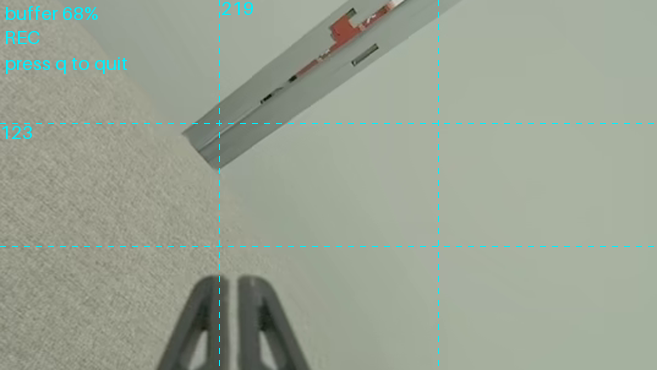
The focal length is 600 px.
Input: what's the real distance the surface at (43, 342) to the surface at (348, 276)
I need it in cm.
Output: ~73.2 cm
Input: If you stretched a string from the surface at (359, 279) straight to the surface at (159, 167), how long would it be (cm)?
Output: ~59.2 cm
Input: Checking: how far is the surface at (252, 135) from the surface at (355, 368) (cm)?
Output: ~41.0 cm
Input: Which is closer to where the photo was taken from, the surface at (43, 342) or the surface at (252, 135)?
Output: The surface at (43, 342)
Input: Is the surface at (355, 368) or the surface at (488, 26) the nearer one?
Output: The surface at (355, 368)
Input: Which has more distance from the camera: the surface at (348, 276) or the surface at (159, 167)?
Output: The surface at (348, 276)
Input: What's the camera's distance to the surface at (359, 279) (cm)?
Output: ~92.7 cm
